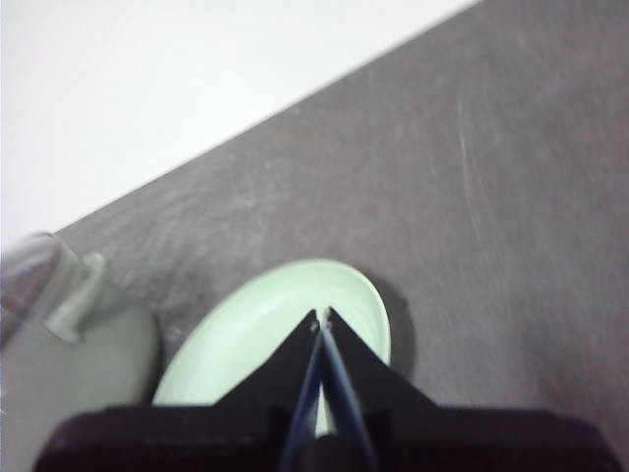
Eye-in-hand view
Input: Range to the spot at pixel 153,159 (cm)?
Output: Estimated at 85.3 cm.
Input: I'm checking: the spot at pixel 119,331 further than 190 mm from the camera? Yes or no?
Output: Yes.
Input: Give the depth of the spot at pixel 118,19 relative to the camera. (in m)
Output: Roughly 0.694 m.
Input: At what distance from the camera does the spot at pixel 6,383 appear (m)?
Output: 0.288 m from the camera.
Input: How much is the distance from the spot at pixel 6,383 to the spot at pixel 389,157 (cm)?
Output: Roughly 38.6 cm.
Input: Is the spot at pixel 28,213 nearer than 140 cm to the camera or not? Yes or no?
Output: Yes.
